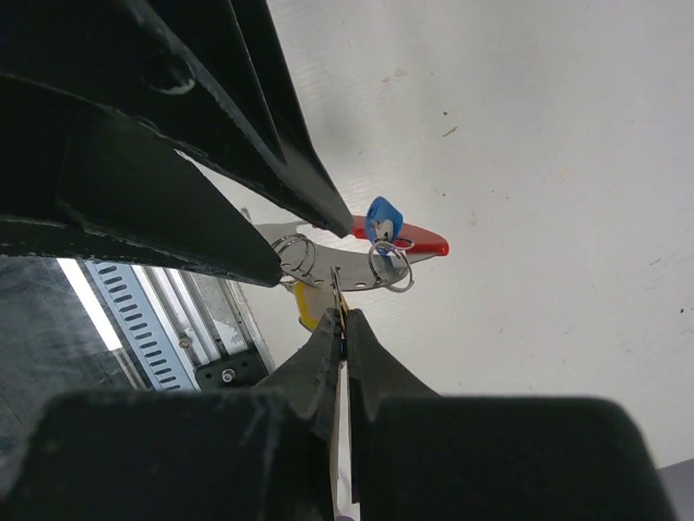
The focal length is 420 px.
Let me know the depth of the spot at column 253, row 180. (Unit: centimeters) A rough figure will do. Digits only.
11
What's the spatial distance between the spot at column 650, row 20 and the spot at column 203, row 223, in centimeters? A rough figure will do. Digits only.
43
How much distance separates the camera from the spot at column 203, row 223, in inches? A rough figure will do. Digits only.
5
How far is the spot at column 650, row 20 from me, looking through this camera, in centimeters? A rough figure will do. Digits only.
36
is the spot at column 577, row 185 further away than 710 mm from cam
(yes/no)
no
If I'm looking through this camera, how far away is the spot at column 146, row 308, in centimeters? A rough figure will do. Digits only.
42
